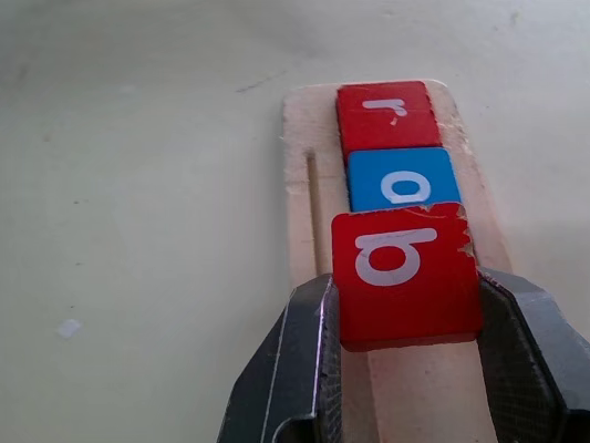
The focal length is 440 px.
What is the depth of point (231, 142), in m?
0.153
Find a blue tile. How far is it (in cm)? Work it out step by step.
Location: (412, 176)
Edges: (348, 182), (453, 171)
Size in the image = sqrt((453 - 348)**2 + (182 - 171)**2) = 106 px
Real size ~ 3.2 cm
Depth = focal length * real size / size in the image = 440 * 3.2 / 106 = 13.3 cm
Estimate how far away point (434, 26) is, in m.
0.192
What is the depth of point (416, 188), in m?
0.129
